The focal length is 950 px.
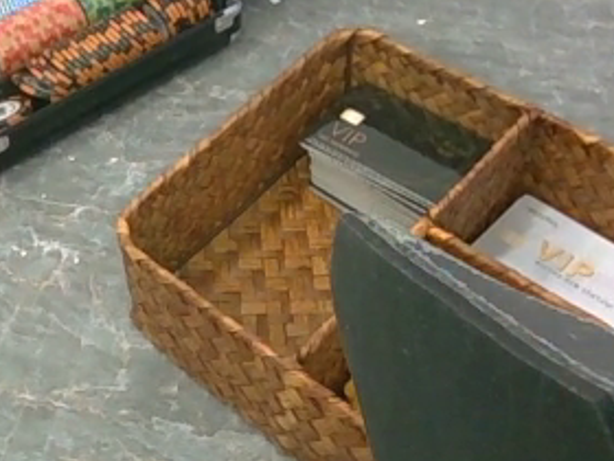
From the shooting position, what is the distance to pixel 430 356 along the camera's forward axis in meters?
0.120

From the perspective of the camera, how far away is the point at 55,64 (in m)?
0.558

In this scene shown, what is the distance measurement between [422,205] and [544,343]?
400mm

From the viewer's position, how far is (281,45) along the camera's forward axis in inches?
24.88

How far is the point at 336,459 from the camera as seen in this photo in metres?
0.417

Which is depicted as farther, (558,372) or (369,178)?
(369,178)

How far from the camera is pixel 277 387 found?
0.411 meters

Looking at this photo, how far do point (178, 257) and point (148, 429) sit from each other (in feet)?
0.309

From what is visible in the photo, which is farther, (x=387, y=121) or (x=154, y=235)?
(x=387, y=121)

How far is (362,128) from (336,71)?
0.126ft

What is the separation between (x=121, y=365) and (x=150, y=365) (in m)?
0.014

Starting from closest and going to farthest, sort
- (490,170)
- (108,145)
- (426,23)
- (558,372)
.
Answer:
(558,372) → (490,170) → (108,145) → (426,23)

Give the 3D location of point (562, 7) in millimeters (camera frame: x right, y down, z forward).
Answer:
(160, -145, 658)

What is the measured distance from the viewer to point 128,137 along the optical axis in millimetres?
577

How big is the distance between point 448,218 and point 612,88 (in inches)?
8.07

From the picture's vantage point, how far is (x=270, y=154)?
1.750 feet

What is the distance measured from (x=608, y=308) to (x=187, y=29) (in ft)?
0.935

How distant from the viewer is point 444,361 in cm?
11.6

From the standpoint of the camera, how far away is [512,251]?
505 mm

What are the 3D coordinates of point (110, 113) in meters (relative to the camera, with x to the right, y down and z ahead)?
(-0.123, -0.073, 0.589)

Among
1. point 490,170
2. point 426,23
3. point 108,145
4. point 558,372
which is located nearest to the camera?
point 558,372

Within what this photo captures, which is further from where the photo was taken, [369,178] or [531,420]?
[369,178]

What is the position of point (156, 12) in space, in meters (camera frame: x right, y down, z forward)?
(-0.093, -0.138, 0.589)
